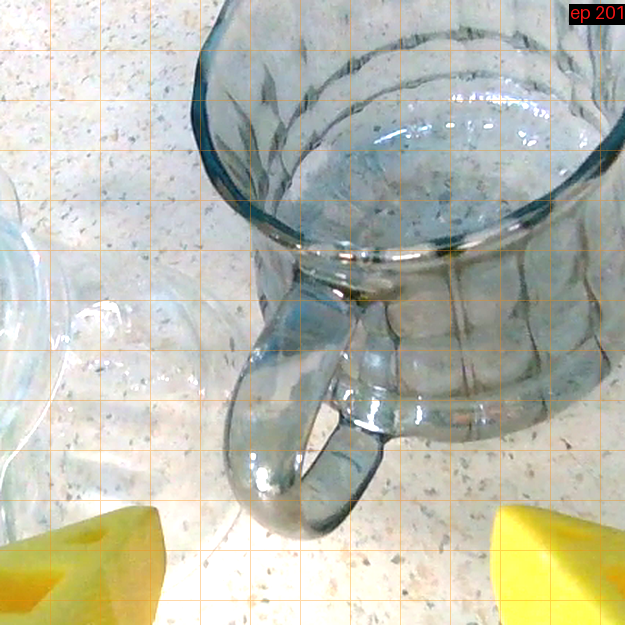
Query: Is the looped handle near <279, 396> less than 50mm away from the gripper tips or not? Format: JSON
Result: {"result": true}
